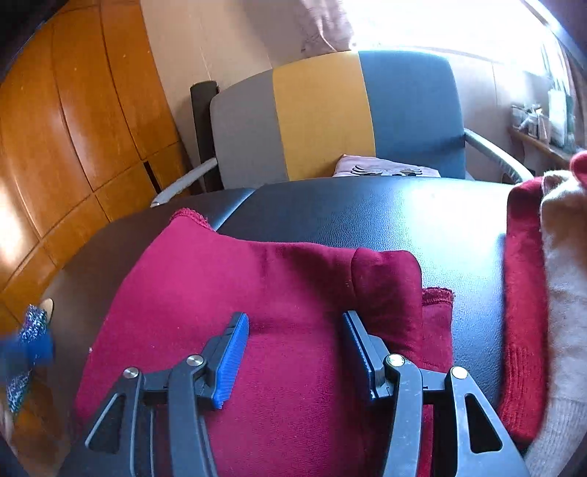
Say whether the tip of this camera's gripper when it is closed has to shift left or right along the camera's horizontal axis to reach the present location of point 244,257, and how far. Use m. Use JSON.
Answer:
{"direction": "left", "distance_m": 0.037}

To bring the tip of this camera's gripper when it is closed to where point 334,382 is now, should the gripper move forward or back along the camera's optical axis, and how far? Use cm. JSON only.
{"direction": "back", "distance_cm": 3.3}

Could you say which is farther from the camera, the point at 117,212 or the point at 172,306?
the point at 117,212

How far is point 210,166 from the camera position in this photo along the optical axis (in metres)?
0.985

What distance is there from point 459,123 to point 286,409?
0.962m

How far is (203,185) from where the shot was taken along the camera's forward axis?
4.728 feet

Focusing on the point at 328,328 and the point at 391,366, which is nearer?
the point at 391,366

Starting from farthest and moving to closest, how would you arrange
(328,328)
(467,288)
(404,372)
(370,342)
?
(467,288) > (328,328) > (370,342) > (404,372)

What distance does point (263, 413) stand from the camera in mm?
83

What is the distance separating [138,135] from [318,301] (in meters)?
1.504

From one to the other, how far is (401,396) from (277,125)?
982mm

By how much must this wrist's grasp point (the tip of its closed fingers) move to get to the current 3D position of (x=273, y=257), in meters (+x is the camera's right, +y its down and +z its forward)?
(-0.015, -0.037, 0.027)

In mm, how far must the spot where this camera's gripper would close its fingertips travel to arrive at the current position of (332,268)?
38

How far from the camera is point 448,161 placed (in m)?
0.646

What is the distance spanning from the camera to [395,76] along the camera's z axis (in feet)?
1.838

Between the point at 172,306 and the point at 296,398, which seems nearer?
the point at 296,398

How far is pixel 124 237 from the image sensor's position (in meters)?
0.495

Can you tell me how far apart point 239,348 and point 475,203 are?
34.1cm

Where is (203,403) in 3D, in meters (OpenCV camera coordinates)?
(-0.032, 0.052, 0.063)

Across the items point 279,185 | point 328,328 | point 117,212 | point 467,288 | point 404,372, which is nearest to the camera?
point 404,372

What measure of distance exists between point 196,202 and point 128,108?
1156 mm

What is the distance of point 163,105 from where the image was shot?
42.90 inches

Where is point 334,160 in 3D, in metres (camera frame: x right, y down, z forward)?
(0.166, -0.386, 0.829)

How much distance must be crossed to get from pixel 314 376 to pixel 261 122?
99.5cm

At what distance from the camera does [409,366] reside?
69 millimetres

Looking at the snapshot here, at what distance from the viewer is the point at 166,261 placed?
0.145 metres

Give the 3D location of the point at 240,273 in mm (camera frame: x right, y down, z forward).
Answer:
(-37, 11, 153)
